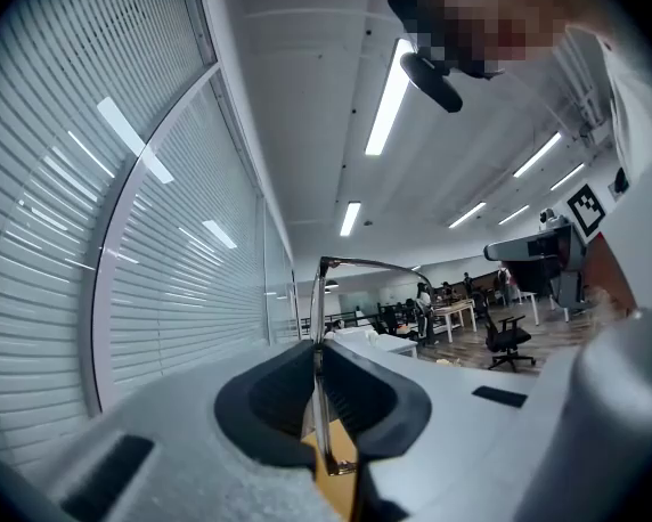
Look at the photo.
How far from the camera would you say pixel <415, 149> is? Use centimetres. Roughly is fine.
approx. 265 cm
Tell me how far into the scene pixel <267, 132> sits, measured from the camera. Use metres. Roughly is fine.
approx. 2.02 m
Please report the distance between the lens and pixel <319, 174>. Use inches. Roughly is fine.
approx. 119 in
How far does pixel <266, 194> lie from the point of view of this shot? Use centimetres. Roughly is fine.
approx. 155 cm
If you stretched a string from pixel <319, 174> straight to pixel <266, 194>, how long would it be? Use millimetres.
approx. 1824 mm
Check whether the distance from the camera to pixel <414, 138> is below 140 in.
yep
